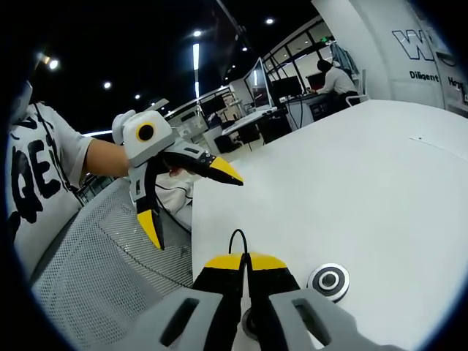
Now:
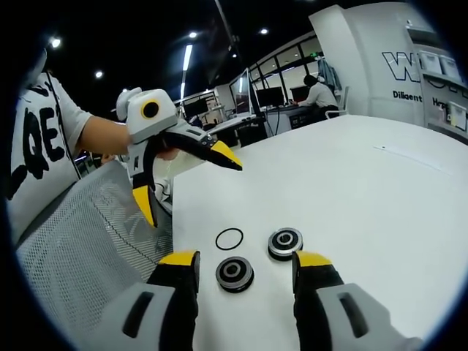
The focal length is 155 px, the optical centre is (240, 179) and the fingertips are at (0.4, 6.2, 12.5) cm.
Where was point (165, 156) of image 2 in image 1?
[171, 172]
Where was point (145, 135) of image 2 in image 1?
[143, 158]
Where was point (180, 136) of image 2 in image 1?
[179, 155]
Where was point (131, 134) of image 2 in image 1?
[129, 159]
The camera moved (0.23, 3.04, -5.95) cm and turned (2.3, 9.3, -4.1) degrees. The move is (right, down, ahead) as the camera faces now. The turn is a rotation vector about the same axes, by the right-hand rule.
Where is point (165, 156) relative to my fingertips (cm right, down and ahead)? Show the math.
Match in image 1: (171, 172)
Lens distortion: too large to triangulate
Estimated depth ≈ 23.6 cm
Right of the camera ≈ -12.6 cm
Down from the camera ≈ -3.7 cm
Offset = (right, down, depth) − fingertips = (-12.6, -3.7, 23.6) − (0.4, 6.2, 12.5) = (-13.0, -9.9, 11.1) cm
Would the fingertips close on that exact spot? no
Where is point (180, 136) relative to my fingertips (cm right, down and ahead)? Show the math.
Match in image 1: (179, 155)
Lens distortion: too large to triangulate
Estimated depth ≈ 20.1 cm
Right of the camera ≈ -8.5 cm
Down from the camera ≈ -6.0 cm
Offset = (right, down, depth) − fingertips = (-8.5, -6.0, 20.1) − (0.4, 6.2, 12.5) = (-8.9, -12.2, 7.6) cm
Would the fingertips close on that exact spot? no
